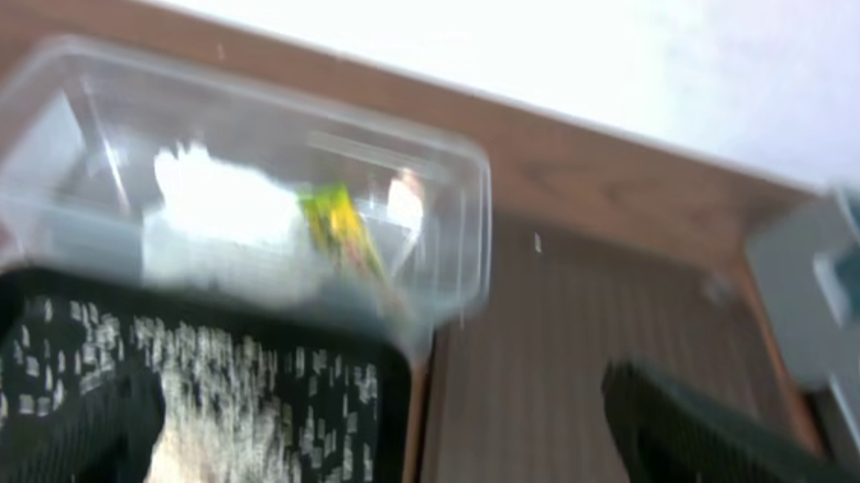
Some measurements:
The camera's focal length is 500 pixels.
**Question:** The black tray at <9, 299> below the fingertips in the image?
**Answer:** No.

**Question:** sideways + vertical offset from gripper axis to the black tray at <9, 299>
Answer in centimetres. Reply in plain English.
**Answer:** To center the black tray at <9, 299> on the tool axis, the gripper moves 24 centimetres left and 12 centimetres down.

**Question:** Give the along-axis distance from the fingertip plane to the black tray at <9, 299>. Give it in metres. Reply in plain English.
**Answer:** The forward distance from the fingertips along the gripper's pointing direction to the black tray at <9, 299> is 0.18 metres.

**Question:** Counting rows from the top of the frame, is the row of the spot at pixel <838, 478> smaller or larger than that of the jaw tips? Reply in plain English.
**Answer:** The row number is larger for the spot at pixel <838, 478>.

